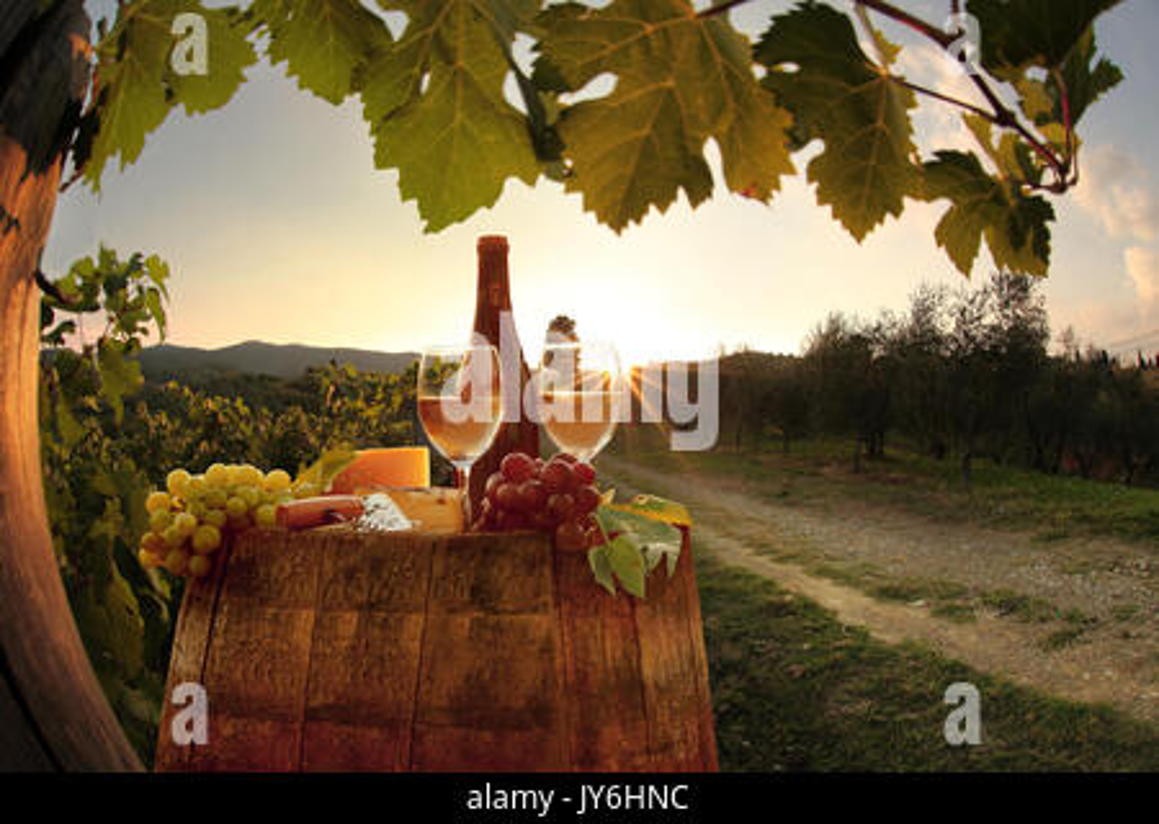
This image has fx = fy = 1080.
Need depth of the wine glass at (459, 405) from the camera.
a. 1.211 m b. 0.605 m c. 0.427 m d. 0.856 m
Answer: a
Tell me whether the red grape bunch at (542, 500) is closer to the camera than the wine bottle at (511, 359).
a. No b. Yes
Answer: b
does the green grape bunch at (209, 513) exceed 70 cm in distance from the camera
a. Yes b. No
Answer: a
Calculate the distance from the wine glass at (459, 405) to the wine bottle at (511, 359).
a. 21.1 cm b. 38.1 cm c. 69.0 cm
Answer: a
